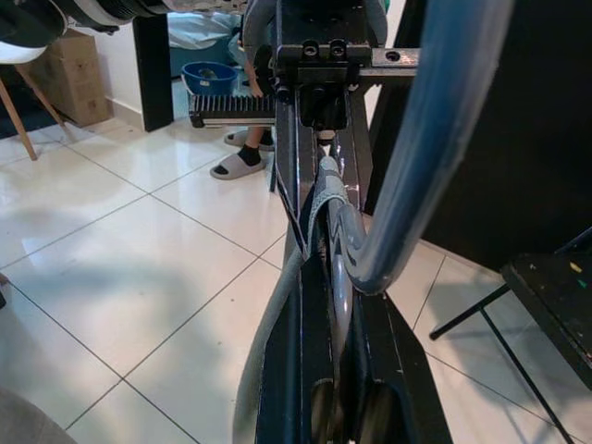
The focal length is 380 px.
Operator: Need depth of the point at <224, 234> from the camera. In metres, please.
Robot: 1.167
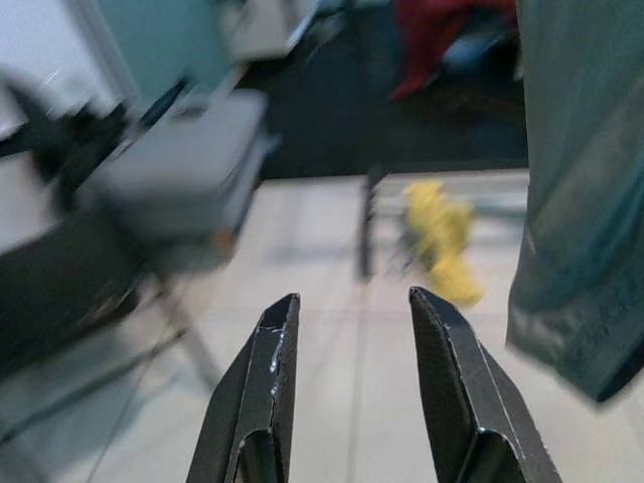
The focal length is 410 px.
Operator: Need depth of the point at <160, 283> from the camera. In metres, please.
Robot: 0.791
